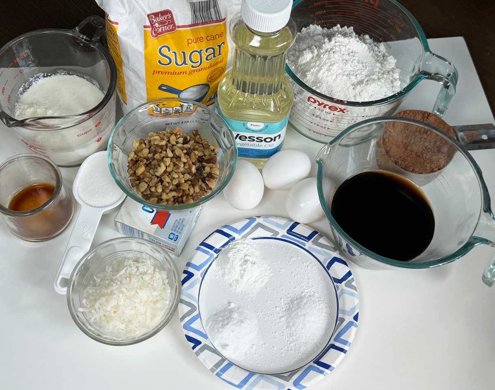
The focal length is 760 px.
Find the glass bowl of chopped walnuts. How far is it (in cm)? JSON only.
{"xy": [172, 155], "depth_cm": 75.5}
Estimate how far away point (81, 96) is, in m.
0.80
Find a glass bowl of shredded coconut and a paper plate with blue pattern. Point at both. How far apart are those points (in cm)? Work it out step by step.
Glass bowl of shredded coconut: pixel (123, 291), depth ≈ 70.9 cm
Paper plate with blue pattern: pixel (305, 246), depth ≈ 77.7 cm
Gap across the image ≈ 17.8 cm
Depth gap = 77.7 − 70.9 = 6.8 cm
Distance = √(gap across the image² + depth gap²) = √(17.8² + 6.8²) = 19.1 cm
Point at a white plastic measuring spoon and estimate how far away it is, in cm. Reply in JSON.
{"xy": [81, 231], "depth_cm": 75.4}
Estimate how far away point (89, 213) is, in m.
0.76
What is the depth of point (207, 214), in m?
0.80
